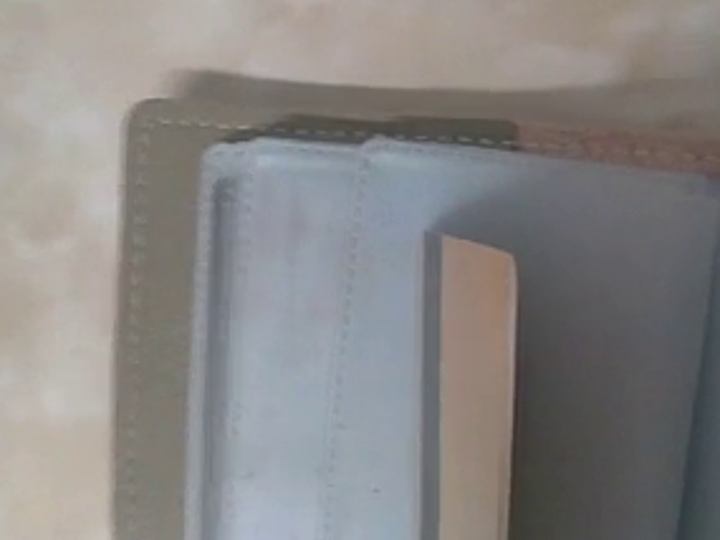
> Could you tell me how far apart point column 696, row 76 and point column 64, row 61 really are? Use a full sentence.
The actual distance between point column 696, row 76 and point column 64, row 61 is close to 10.0cm.
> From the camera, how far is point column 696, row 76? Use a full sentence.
Measured from the camera, point column 696, row 76 is 12.8cm away.
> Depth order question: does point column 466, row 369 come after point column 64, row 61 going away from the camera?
no
